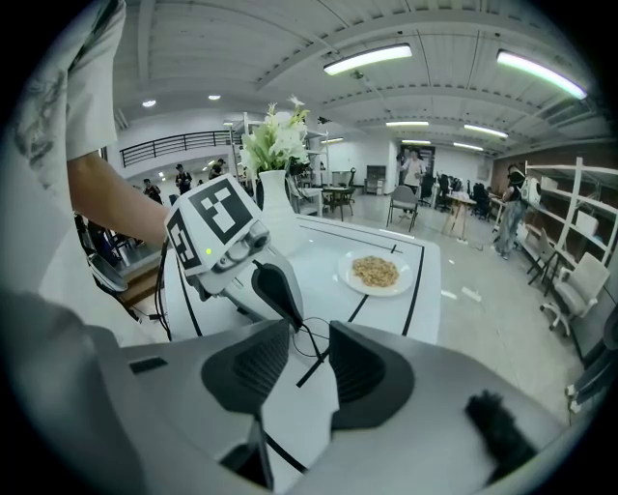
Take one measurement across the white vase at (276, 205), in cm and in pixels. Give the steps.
True size: about 19.7 cm
Edge pixels: (266, 171), (290, 253)
Size in the image = sqrt((290 - 266)^2 + (253 - 171)^2) = 85 px
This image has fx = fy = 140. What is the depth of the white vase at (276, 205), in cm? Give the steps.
Distance = focal length * true size / size in the image = 140 * 19.7 / 85 = 32.4 cm
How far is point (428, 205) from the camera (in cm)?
404.9
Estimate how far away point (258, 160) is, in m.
0.295
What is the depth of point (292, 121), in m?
0.226
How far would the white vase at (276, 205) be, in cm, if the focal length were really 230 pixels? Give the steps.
Distance = focal length * true size / size in the image = 230 * 19.7 / 85 = 53.3 cm
